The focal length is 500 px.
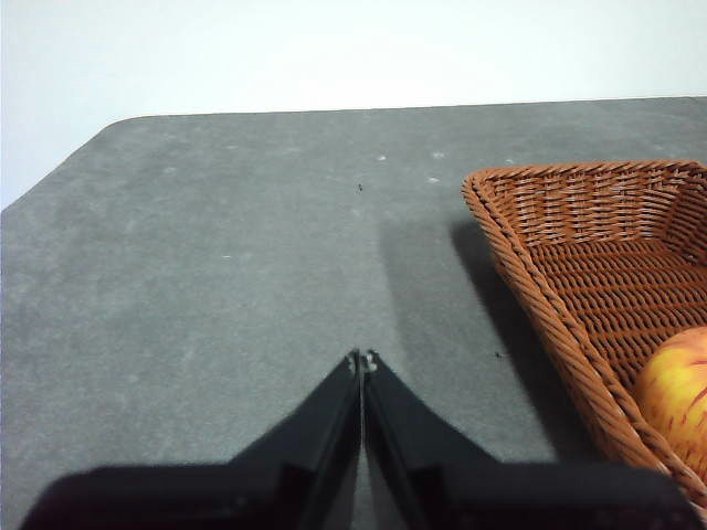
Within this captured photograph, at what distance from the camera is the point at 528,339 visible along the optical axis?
31.3 centimetres

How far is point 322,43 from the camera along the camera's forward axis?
0.682m

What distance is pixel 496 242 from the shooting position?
0.294m

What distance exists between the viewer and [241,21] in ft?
2.166

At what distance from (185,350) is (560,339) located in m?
0.216

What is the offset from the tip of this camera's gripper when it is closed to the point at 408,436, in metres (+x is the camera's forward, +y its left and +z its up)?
(-0.046, -0.008, -0.003)

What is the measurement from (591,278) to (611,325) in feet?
0.166

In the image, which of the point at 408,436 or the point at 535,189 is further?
the point at 535,189

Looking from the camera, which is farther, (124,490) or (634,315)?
(634,315)

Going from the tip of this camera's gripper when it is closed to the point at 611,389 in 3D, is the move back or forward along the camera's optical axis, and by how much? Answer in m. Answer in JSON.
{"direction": "forward", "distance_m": 0.065}

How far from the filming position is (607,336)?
11.75 inches

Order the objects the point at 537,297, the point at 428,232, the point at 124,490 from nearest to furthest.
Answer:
1. the point at 124,490
2. the point at 537,297
3. the point at 428,232

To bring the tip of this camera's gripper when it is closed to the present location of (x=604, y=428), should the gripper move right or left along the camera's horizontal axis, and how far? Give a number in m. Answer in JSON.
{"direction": "right", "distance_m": 0.090}

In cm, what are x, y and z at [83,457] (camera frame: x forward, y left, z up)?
(24.7, 13.6, -9.4)

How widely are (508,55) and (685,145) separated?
0.852 ft

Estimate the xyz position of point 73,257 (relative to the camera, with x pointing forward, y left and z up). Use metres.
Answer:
(0.403, 0.230, 0.006)

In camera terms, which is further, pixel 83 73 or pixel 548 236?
pixel 83 73

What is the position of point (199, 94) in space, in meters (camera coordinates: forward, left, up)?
(0.707, 0.228, 0.241)

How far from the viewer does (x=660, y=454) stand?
0.562 ft

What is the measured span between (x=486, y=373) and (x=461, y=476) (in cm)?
24.5

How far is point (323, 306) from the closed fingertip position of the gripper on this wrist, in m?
0.214

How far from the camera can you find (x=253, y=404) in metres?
0.272

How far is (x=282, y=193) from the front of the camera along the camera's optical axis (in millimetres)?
500

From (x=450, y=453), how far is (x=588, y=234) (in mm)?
354

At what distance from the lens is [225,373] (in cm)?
29.2

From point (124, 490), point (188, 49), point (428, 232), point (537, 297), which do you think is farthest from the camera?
point (188, 49)

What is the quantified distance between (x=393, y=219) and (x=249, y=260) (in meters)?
0.135
